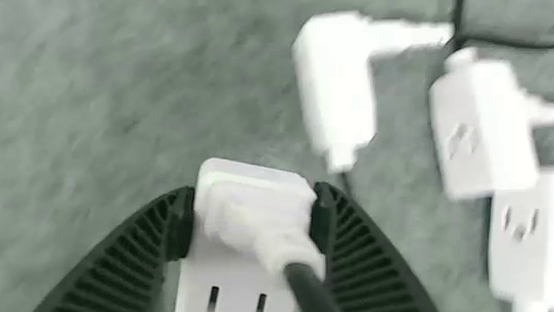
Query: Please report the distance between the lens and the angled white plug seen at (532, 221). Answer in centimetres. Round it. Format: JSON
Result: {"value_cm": 17}
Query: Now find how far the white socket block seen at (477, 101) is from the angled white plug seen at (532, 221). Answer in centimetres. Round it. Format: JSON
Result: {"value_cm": 5}
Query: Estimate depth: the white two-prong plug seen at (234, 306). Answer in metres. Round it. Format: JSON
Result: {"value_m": 0.12}
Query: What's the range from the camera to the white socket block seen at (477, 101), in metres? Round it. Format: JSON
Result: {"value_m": 0.17}
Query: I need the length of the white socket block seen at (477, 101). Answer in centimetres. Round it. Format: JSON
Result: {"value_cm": 6}
